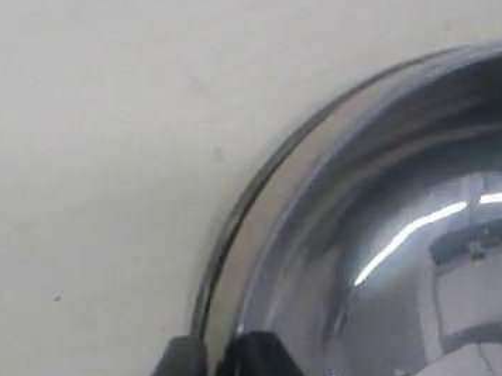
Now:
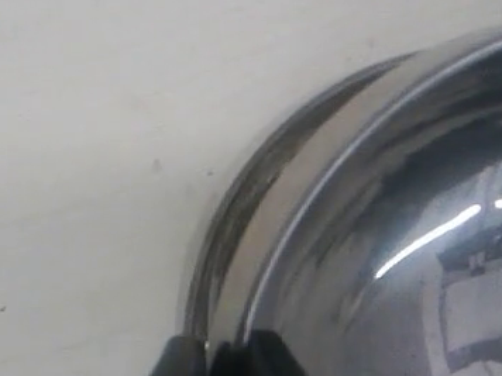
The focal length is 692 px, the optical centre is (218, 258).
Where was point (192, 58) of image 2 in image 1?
[259, 32]
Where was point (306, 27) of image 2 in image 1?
out of view
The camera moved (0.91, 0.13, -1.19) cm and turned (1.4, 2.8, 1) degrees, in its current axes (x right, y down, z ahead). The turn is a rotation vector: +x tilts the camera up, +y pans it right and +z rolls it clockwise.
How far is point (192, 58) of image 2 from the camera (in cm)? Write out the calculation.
Match in image 1: (259, 32)
Lens distortion: small
With the camera's turn undone = (259, 32) rotated by (-1.4, -2.8, -1) degrees = (221, 51)
Parallax in x = 221 − 192 = 29 px
Pixels from centre = 221 − 218 = 3 px
Depth = (focal length × move right − pixels from centre × move ahead) ÷ parallax = (692 × 0.91 − 3 × (-1.19)) ÷ 29 = (629.72 − (-3.57)) ÷ 29 = 633.29 ÷ 29 = 21.8 cm
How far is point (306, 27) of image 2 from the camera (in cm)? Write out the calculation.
Match in image 1: out of view, so can't triangulate
Depth ≈ 22.7 cm
